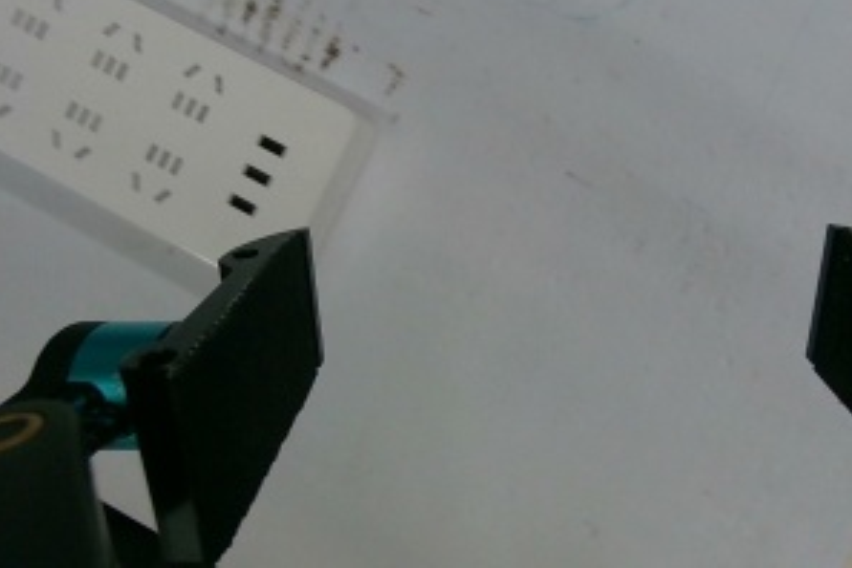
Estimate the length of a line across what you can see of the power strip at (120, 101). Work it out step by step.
True span ~ 8.8 cm
Endpoints: (71, 191), (169, 12)
Span in pixels = sqrt((169 - 71)**2 + (191 - 12)**2) = 204 px
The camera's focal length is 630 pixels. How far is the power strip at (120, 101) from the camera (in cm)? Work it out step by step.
Depth = focal length * true span / span in pixels = 630 * 8.8 / 204 = 27.2 cm
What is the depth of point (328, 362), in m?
0.286
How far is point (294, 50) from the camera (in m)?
0.292
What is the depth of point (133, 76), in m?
0.268
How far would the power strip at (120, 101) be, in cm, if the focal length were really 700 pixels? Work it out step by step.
Depth = focal length * true span / span in pixels = 700 * 8.8 / 204 = 30.2 cm
